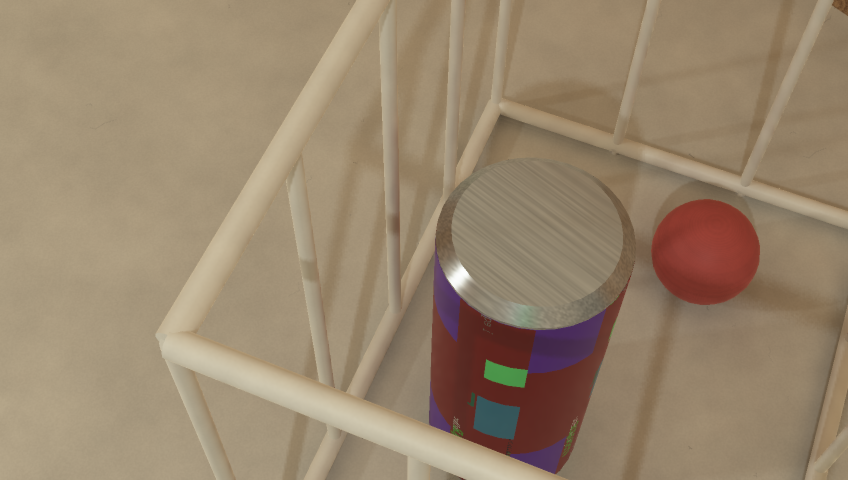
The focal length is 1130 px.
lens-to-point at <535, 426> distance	13.5 inches
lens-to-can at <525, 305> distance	11.2 inches
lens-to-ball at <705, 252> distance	16.0 inches
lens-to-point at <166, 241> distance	17.7 inches
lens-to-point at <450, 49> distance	14.8 inches
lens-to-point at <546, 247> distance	11.6 inches
